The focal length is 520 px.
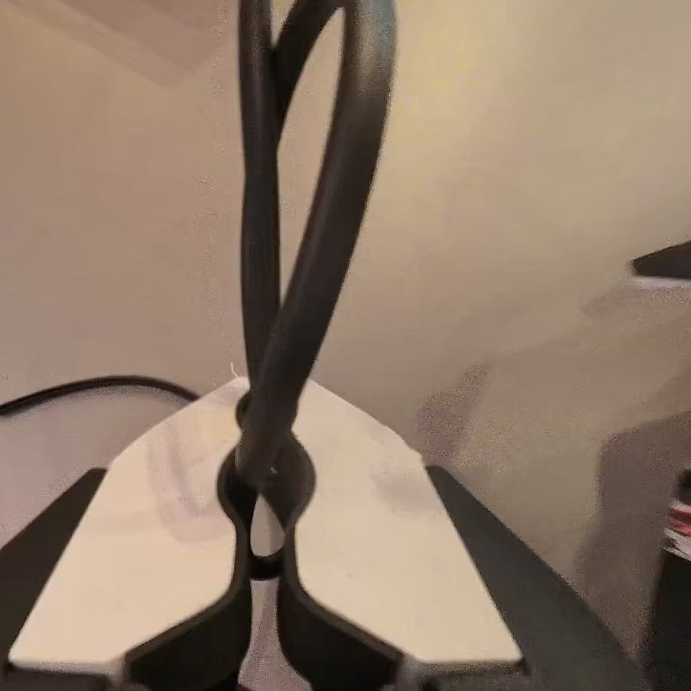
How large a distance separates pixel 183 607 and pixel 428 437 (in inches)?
7.63

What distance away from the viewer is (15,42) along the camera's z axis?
0.251 m

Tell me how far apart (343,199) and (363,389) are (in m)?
0.188

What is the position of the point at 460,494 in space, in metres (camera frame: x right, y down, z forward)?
(0.019, 0.026, 0.089)

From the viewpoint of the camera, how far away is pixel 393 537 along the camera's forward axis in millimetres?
78

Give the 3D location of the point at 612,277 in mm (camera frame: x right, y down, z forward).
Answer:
(132, -30, 295)

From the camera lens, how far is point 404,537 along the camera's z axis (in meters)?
0.078

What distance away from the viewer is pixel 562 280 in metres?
0.287

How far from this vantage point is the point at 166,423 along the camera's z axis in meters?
0.100

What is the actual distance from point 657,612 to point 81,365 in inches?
12.17

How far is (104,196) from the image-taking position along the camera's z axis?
0.788 feet

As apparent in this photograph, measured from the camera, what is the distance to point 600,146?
315 mm

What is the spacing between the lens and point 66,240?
0.230m

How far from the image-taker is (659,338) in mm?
291

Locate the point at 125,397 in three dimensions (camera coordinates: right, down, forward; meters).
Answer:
(-0.098, 0.024, 0.216)
